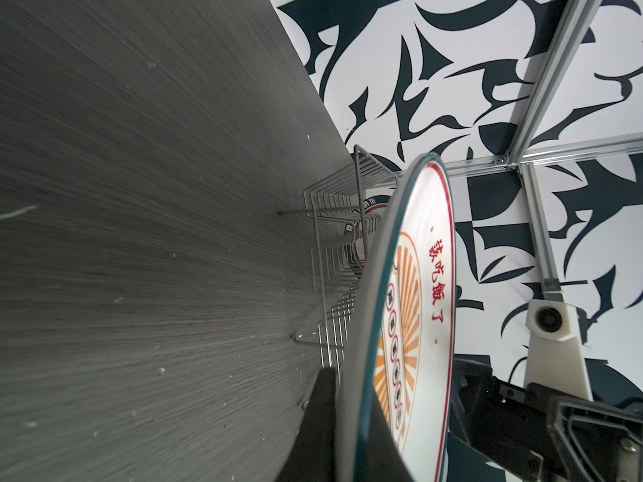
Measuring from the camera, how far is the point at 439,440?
19.1 cm

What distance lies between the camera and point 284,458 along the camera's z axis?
0.313 meters

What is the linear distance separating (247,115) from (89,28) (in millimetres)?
142

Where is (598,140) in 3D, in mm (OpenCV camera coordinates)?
(701, -238, 621)

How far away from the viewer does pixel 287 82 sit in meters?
0.379

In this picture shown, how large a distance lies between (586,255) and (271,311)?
2.491 feet

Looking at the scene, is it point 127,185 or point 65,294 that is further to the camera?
point 127,185

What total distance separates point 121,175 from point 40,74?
0.053m

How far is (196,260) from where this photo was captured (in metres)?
0.218

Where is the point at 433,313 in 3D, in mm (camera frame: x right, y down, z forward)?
(89, 53, 208)

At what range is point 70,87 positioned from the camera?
0.491ft

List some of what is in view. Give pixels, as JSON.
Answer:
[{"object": "silver wire dish rack", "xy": [333, 201]}]

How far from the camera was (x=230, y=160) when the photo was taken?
261mm

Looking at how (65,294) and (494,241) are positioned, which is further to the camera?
(494,241)

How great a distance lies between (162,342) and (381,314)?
0.174 meters

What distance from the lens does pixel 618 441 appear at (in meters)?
0.168

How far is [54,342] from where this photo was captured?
0.140 meters

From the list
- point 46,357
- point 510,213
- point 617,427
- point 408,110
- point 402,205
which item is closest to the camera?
point 402,205
